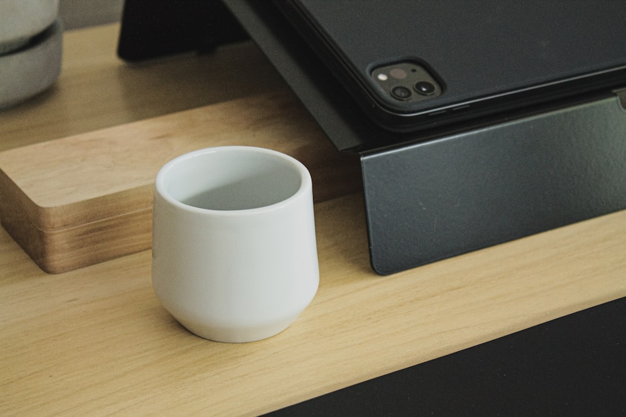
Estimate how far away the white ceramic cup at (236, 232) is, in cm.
89.2
